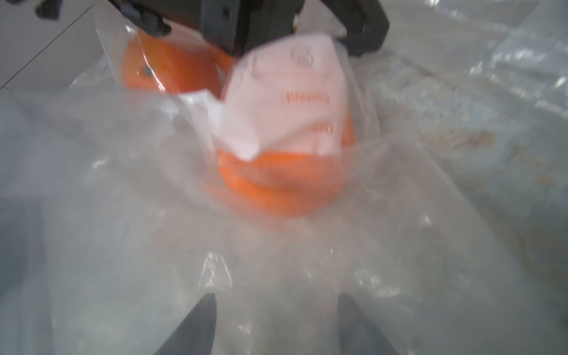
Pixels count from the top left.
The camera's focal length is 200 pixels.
Measured from the camera, the closer of the spot at (408, 109) and the spot at (482, 309) is the spot at (482, 309).
The distance between the camera and the white label at (285, 101) comes out to 8.7 cm.
Seen from the camera, the spot at (53, 263) lies at a depth of 21.1 cm.
The spot at (475, 255) and the white label at (285, 101) are 12.4 cm apart.
The depth of the spot at (435, 27) is 17.2 cm.
In this image, the depth of the spot at (450, 90) is roughly 14.5 cm.
As for the spot at (493, 88) and the spot at (475, 255), the farther away is the spot at (493, 88).
